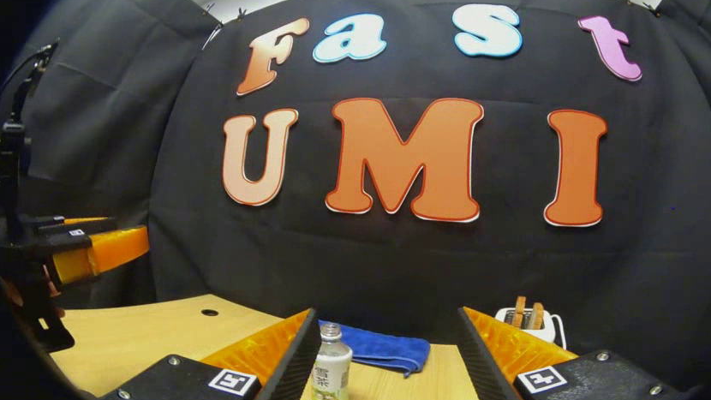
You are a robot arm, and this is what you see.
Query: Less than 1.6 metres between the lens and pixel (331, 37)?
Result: Yes
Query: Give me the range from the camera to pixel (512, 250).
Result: 0.468 metres or so.
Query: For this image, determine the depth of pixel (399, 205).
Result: 0.546 metres or so.
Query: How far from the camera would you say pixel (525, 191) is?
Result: Looks like 0.461 metres.
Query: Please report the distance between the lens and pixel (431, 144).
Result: Roughly 0.528 metres.
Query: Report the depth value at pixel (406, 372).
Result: Somewhere near 0.433 metres.
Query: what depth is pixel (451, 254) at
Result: I'd say 0.514 metres.
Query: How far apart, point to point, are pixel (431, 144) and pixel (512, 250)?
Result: Just about 0.295 metres.
